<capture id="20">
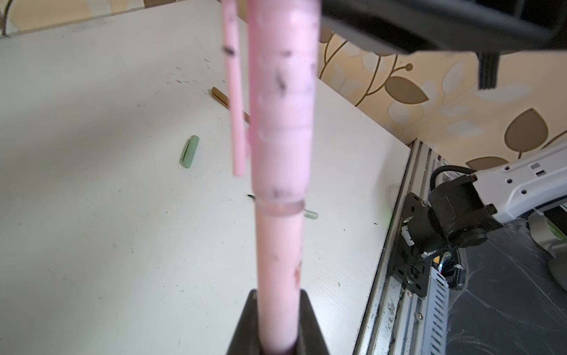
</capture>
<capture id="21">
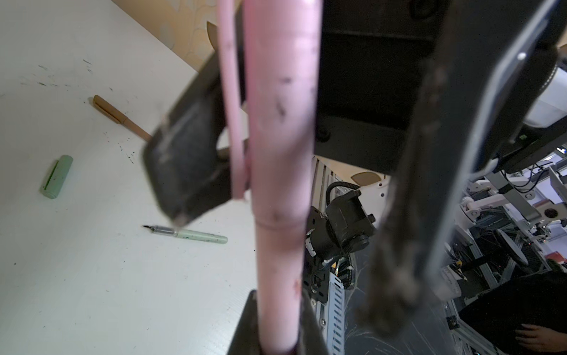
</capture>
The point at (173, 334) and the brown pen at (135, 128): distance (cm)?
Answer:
30
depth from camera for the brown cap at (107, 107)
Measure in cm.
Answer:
38
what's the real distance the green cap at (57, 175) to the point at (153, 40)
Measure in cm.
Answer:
44
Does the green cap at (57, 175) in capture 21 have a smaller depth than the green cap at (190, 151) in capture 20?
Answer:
Yes.
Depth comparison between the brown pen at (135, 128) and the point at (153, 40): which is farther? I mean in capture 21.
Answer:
point at (153, 40)
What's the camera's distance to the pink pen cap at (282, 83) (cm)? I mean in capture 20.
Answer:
4
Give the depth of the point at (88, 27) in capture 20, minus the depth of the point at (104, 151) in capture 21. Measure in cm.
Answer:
10
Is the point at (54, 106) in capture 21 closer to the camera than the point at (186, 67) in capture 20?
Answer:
Yes.
